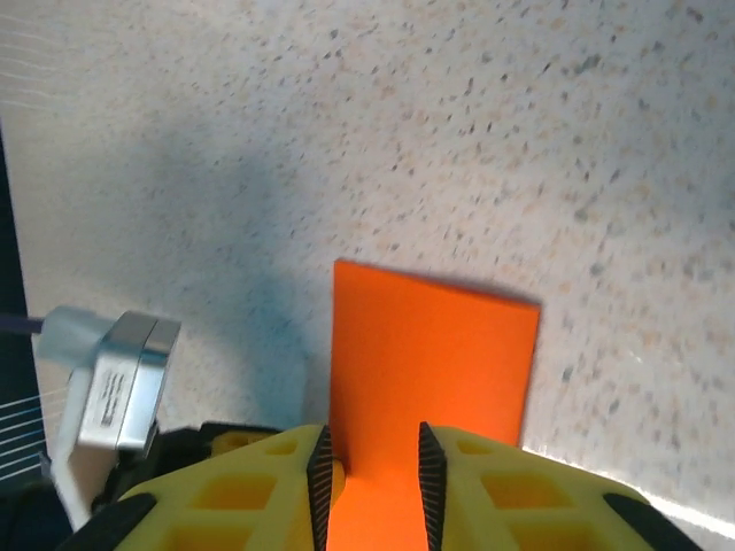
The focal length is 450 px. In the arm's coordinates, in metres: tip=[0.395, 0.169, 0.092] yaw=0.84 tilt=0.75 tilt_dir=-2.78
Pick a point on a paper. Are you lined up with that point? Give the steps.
Paper: at (441, 344)
Where the gripper would land, going straight down: (527, 352)
Error right in the image ≈ -0.035 m
Error up in the image ≈ -0.003 m
Image right, in the arm's axes = (cos(yaw), sin(yaw)) = (cos(0.84), sin(0.84)) = (0.667, 0.745)
Image up, in the arm's axes = (-sin(yaw), cos(yaw)) = (-0.745, 0.667)
Move = error right · image right + error up · image up = -0.035 · (0.667, 0.745) + (-0.003) · (-0.745, 0.667) = (-0.021, -0.028) m
Goal = tip + move = (0.395, 0.169) + (-0.021, -0.028) = (0.374, 0.141) m
Length of the move = √((-0.021)² + (-0.028)²) = 0.035 m
Lined up (within 0.02 m)? 0.035 ≥ 0.02, so no
